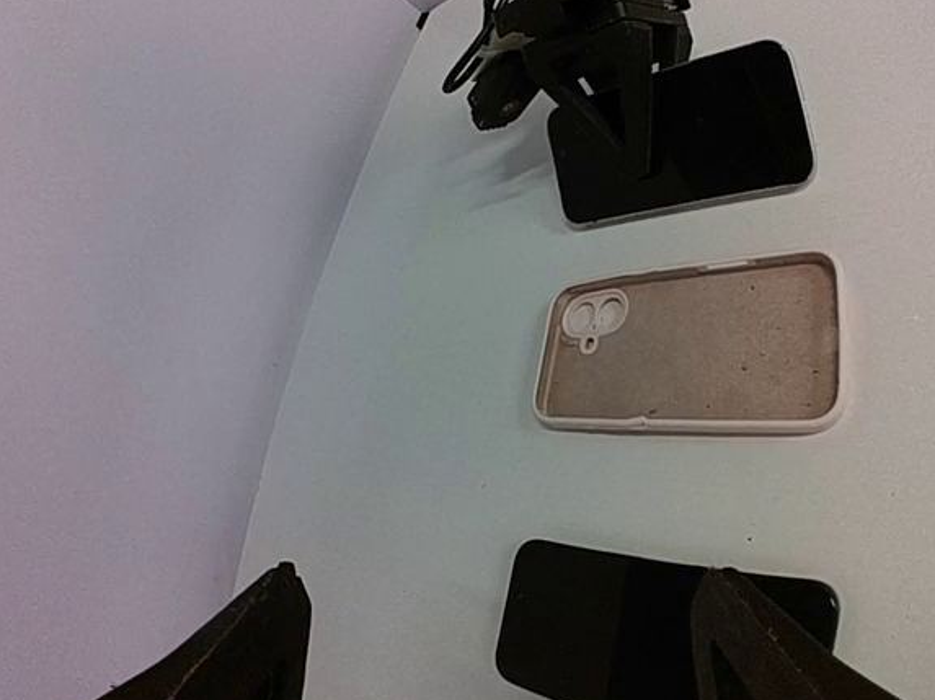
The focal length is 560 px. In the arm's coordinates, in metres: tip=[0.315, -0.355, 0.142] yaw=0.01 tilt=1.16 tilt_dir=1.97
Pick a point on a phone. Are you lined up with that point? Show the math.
Phone: pixel (728, 121)
Spot straight below the gripper: (741, 604)
Error right in the image: about 0.051 m, ignoring height (the point only appears left of the landing spot because of the viewpoint)
Error up in the image: about 0.207 m
Image right, in the arm's axes = (cos(yaw), sin(yaw)) = (cos(0.01), sin(0.01)) = (1.000, 0.010)
Image up, in the arm's axes = (-sin(yaw), cos(yaw)) = (-0.010, 1.000)
Move = error right * image right + error up * image up = 0.051 * (1.000, 0.010) + 0.207 * (-0.010, 1.000) = (0.049, 0.208) m
Target = tip + move = (0.315, -0.355) + (0.049, 0.208) = (0.364, -0.147) m
Distance to move = sqrt(0.049^2 + 0.208^2) = 0.214 m
Lined up (within 0.02 m)? 0.214 >= 0.02, so no
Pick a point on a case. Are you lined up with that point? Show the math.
Case: pixel (722, 346)
Spot straight below the gripper: (741, 604)
Error right in the image: about 0.010 m, ignoring height (the point only appears left of the landing spot because of the viewpoint)
Error up in the image: about 0.108 m
Image right, in the arm's axes = (cos(yaw), sin(yaw)) = (cos(0.01), sin(0.01)) = (1.000, 0.010)
Image up, in the arm's axes = (-sin(yaw), cos(yaw)) = (-0.010, 1.000)
Move = error right * image right + error up * image up = 0.010 * (1.000, 0.010) + 0.108 * (-0.010, 1.000) = (0.009, 0.108) m
Target = tip + move = (0.315, -0.355) + (0.009, 0.108) = (0.324, -0.247) m
Distance to move = sqrt(0.009^2 + 0.108^2) = 0.108 m
Lined up (within 0.02 m)? 0.108 >= 0.02, so no
